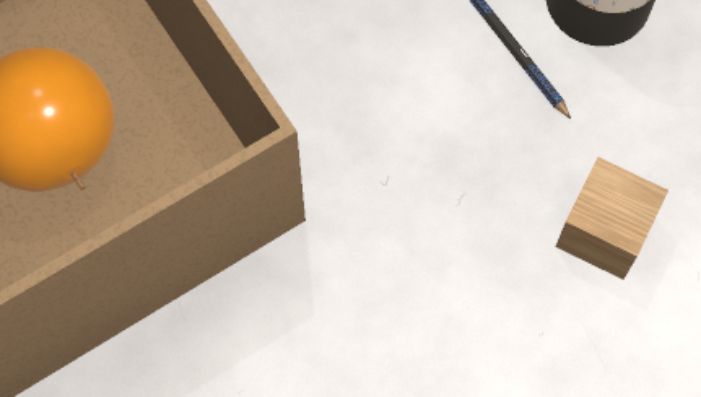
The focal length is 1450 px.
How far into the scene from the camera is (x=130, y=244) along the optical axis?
0.66 meters

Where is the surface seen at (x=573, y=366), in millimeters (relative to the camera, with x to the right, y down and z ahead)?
(114, 86, 739)

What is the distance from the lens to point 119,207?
0.77 m

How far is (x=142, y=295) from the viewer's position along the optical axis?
71.8 centimetres

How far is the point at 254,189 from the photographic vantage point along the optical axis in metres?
0.69

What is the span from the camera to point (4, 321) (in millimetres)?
645

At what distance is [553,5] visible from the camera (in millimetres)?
797

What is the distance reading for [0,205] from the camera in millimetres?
767

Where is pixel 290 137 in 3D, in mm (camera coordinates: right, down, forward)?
(-27, -27, 656)

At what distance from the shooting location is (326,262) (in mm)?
759

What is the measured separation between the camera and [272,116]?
657 mm

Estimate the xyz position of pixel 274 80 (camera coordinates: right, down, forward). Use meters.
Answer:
(-0.041, -0.064, 0.795)
